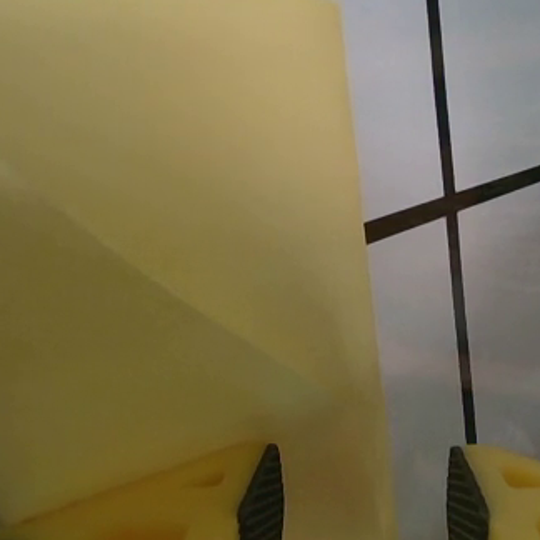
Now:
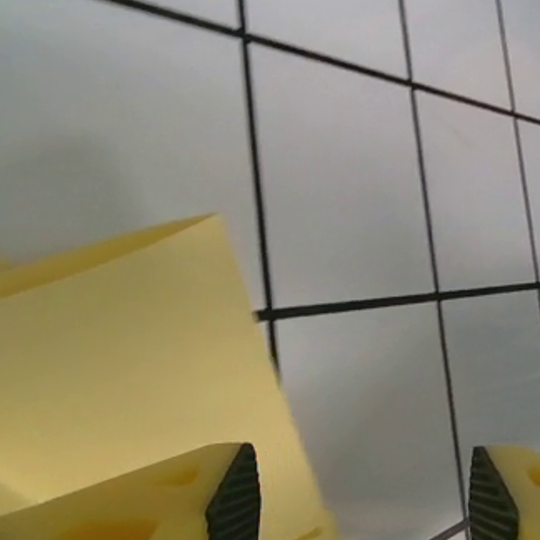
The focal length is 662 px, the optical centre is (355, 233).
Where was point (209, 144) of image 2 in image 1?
out of view
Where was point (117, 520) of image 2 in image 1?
on the gripper
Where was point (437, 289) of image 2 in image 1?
[447, 189]
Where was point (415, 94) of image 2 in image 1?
out of view
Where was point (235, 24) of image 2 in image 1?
out of view
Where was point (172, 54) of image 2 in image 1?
out of view
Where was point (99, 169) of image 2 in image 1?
out of view
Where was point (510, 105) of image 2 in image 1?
out of view
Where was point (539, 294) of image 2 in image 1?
out of view
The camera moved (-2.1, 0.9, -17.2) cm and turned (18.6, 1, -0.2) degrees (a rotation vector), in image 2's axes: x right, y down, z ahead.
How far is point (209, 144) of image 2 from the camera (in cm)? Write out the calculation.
Same point in image 1: out of view, so can't triangulate
Estimated depth ≈ 21.8 cm
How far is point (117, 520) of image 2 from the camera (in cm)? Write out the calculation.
Same point in image 1: it moves with the camera, so can't triangulate
Estimated depth ≈ 7.0 cm
